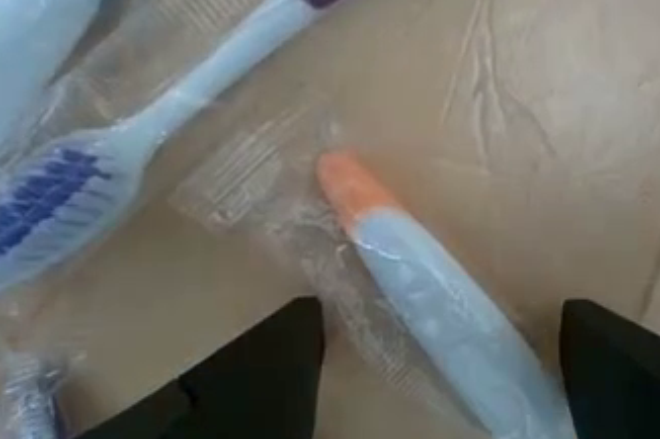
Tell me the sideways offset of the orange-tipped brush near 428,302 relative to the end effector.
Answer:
0.1 in to the left
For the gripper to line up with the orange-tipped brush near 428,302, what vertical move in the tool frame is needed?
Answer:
0.3 in up
